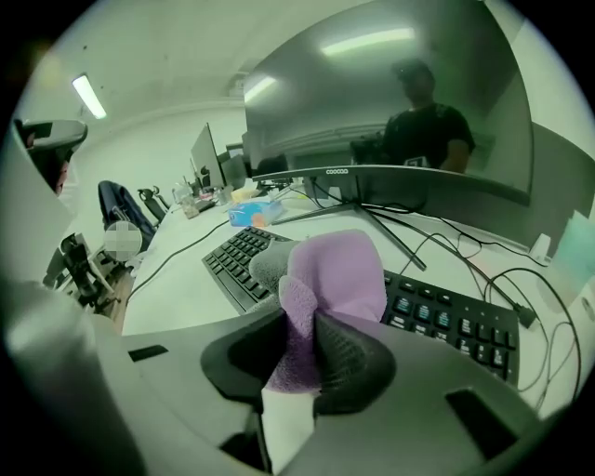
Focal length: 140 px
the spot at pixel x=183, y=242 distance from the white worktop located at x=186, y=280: 25.5 centimeters
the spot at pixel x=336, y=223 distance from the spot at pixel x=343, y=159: 13.7 centimeters
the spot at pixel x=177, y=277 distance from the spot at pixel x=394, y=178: 52.8 centimeters
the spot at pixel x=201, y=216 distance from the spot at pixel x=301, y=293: 79.3 centimeters
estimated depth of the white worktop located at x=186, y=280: 22.0 centimeters
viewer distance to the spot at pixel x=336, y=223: 31.1 centimeters
